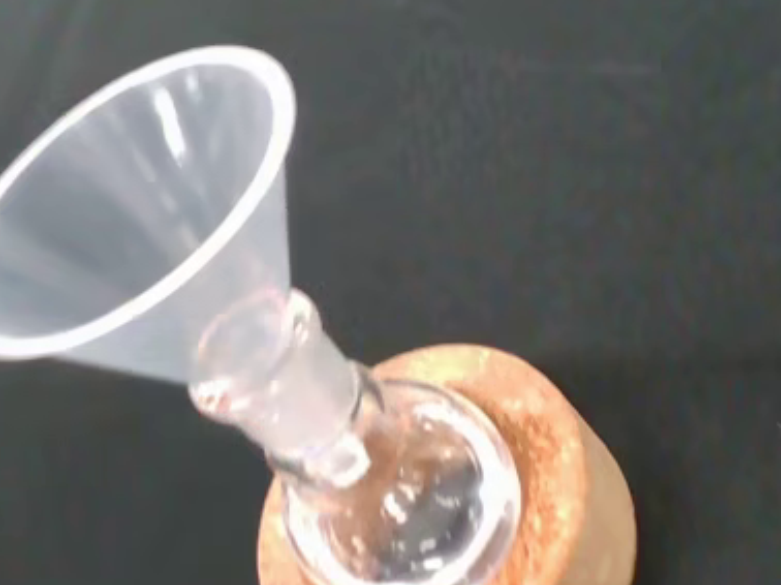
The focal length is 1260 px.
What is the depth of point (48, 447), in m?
0.384
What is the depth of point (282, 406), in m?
0.222
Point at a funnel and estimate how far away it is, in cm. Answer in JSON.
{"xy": [122, 249], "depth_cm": 22.0}
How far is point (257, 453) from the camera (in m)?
0.340
